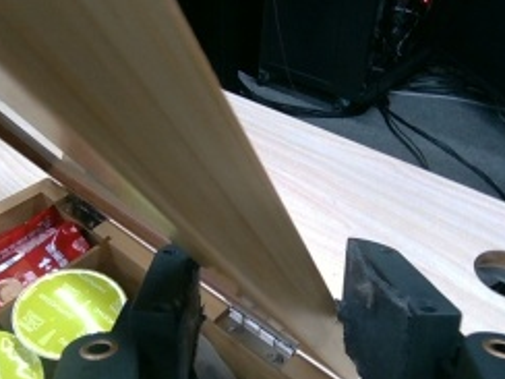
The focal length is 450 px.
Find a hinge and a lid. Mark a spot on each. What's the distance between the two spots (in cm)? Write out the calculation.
Hinge: at (268, 342), depth ≈ 20.2 cm
Lid: at (92, 63), depth ≈ 4.4 cm
Offset in the image plane ≈ 6.9 cm
Depth offset = 20.2 - 4.4 = 15.8 cm
Distance = √(offset in the image plane² + depth offset²) = √(6.9² + 15.8²) = 17.2 cm
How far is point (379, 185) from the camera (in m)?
0.41
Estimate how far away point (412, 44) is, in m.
1.92
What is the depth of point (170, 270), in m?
0.08
